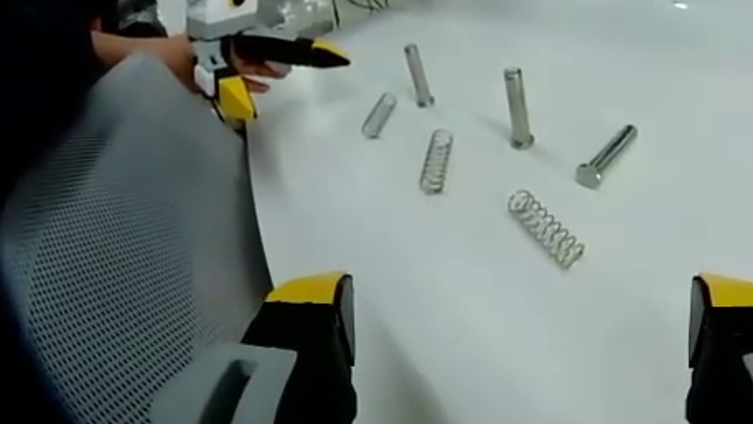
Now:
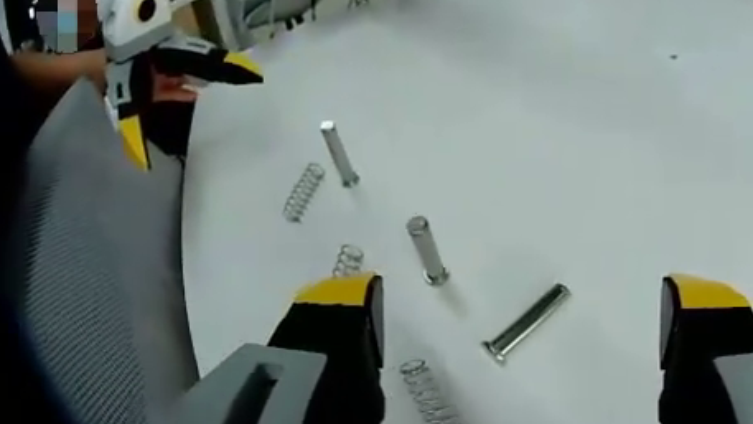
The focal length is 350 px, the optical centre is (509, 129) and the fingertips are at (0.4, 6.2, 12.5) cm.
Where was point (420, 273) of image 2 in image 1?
[506, 144]
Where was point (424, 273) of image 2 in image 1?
[509, 142]
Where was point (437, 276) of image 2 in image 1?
[523, 141]
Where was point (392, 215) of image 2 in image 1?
[469, 116]
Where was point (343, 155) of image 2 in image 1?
[422, 76]
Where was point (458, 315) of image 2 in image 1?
[549, 163]
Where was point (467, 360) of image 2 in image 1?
[563, 192]
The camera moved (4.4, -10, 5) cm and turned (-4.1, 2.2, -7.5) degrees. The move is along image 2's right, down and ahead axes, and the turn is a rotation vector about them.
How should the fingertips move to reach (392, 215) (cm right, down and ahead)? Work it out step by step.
Match in image 1: (469, 116)
Lens distortion: small
With the camera's turn undone = (469, 116) rotated by (4.1, -2.2, 7.5) degrees = (459, 85)
Disparity in y = 85 - 215 = -130 px
Pixels from centre = 85 - 129 = -44 px
Depth = (focal length * move down - pixels from centre * move ahead) / disparity = (350 * (-10) - (-44) * 5) / (-130) = (-3500 - (-220)) / (-130) = -3280 / (-130) = 25.2 cm
Right of the camera: about -8.9 cm
Down from the camera: about 6.6 cm
From the fingertips = (right, down, depth) - fingertips = (-8.9, 6.6, 25.2) - (0.4, 6.2, 12.5) = (-9.3, 0.4, 12.7) cm
Between the fingers? no
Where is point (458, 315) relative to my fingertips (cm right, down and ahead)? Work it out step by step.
Match in image 1: (549, 163)
Lens distortion: too large to triangulate
Depth: about 18.5 cm
Right of the camera: about -3.0 cm
Down from the camera: about 11.1 cm
From the fingertips = (right, down, depth) - fingertips = (-3.0, 11.1, 18.5) - (0.4, 6.2, 12.5) = (-3.4, 4.9, 6.0) cm
Between the fingers? no
